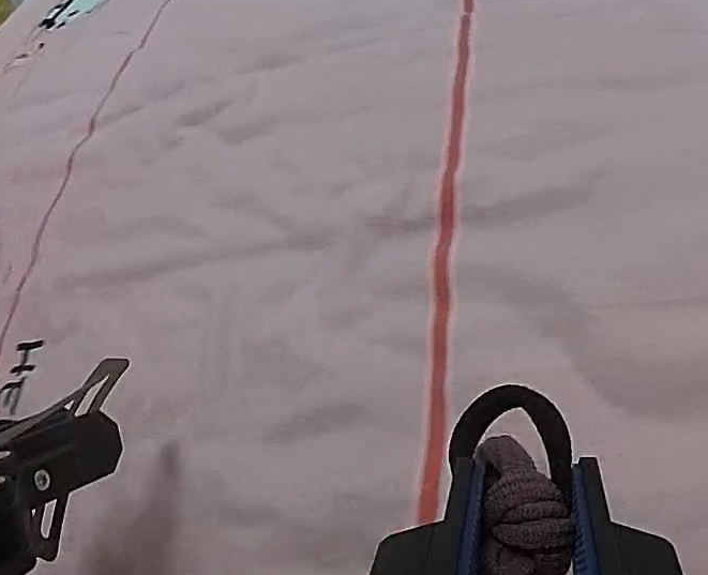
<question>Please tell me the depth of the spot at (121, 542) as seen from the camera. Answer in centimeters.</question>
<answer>Approx. 21.2 cm.</answer>
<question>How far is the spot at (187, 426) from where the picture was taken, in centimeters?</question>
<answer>Approx. 22.7 cm.</answer>
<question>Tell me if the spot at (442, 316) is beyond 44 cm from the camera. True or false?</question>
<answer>False.</answer>
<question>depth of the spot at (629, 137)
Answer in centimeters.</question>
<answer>Approx. 22.0 cm.</answer>
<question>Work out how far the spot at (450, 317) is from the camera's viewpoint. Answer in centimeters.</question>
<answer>Approx. 20.7 cm.</answer>
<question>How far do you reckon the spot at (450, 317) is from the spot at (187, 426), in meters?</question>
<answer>Approx. 0.101 m.</answer>
